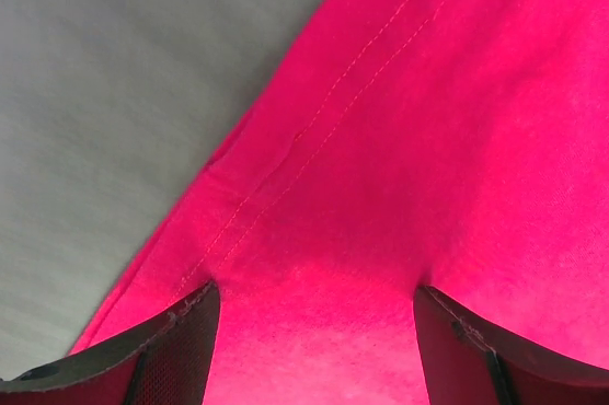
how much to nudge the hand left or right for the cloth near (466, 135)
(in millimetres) 44 mm right.
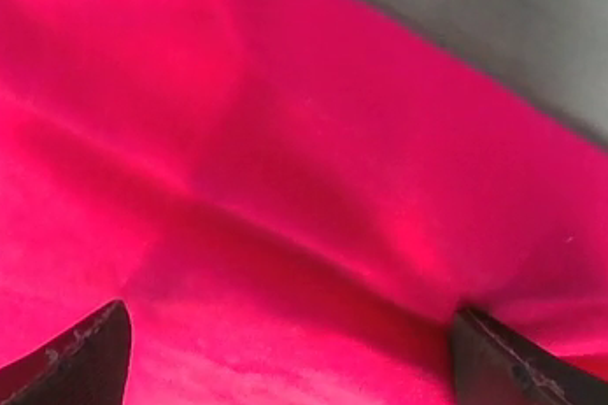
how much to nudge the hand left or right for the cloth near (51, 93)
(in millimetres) 45 mm left.
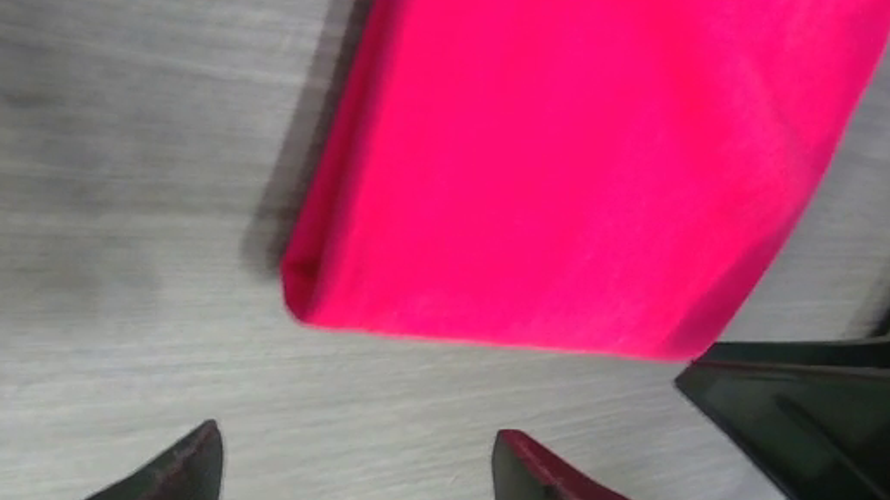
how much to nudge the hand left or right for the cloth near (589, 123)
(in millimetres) 65 mm right.
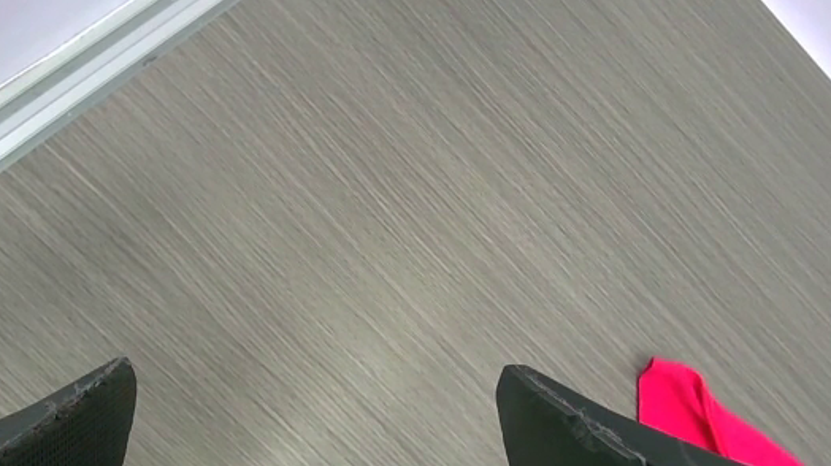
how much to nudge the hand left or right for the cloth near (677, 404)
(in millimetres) 250 mm right.
